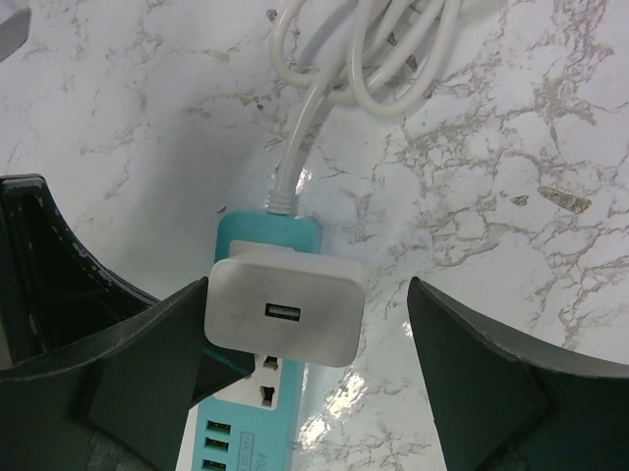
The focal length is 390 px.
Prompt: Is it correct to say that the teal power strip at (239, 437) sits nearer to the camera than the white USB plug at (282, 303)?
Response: No

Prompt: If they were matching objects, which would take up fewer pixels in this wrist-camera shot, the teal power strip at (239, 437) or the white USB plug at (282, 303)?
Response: The teal power strip

